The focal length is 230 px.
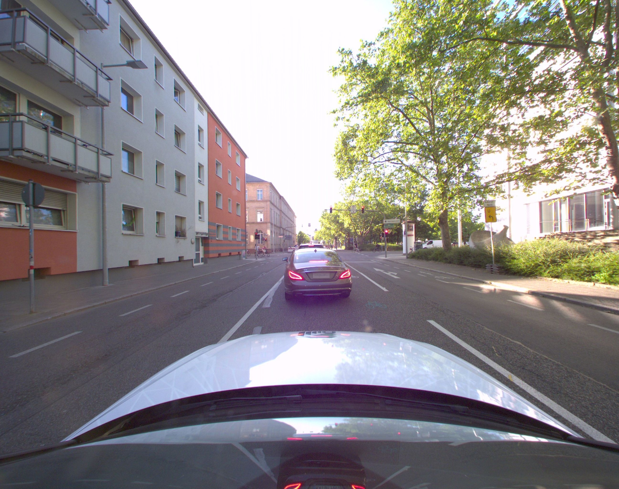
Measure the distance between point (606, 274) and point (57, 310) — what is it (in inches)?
610

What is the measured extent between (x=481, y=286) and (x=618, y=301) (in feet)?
10.1

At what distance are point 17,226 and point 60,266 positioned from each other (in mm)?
1556

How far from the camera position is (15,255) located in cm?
655

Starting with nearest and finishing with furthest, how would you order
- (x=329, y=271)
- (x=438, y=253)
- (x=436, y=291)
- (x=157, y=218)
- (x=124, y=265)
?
1. (x=329, y=271)
2. (x=436, y=291)
3. (x=124, y=265)
4. (x=157, y=218)
5. (x=438, y=253)

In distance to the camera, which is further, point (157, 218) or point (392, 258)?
point (392, 258)

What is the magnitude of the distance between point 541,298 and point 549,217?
76.9ft

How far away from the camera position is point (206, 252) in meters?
18.4

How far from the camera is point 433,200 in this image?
16.4 meters

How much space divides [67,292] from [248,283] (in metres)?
5.92

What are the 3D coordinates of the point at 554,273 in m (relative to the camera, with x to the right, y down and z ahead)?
(8.91, 1.10, 8.56)

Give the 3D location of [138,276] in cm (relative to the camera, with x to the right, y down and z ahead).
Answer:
(-852, 161, 1123)

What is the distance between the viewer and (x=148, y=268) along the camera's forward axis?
11.9 meters

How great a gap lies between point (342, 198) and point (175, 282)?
4042cm

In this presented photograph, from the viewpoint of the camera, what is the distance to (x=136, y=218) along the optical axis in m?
11.4

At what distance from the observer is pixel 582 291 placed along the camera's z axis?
21.9ft

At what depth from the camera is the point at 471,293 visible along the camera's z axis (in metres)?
7.18

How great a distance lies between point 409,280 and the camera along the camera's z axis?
979cm

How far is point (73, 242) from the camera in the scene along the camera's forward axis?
8.12m

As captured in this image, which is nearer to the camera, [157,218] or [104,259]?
[104,259]

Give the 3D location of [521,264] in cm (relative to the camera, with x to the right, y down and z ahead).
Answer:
(865, 87, 963)

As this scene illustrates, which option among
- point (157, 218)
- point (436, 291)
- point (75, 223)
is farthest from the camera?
point (157, 218)
